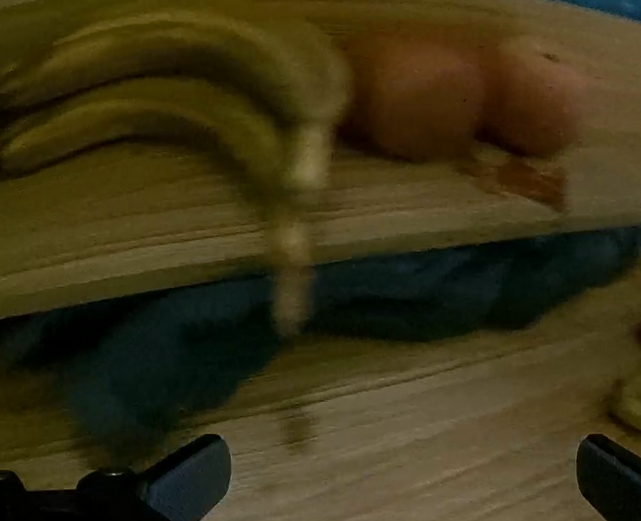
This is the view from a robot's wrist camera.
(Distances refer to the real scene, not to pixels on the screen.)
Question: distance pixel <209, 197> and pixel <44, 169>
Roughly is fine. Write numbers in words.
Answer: eight centimetres

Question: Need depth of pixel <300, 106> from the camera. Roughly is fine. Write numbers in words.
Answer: twenty centimetres

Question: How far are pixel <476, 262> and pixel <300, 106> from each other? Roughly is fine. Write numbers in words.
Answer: eleven centimetres

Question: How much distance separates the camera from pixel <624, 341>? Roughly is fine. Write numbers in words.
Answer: twenty-eight centimetres

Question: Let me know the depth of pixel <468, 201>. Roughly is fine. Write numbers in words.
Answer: twenty-four centimetres

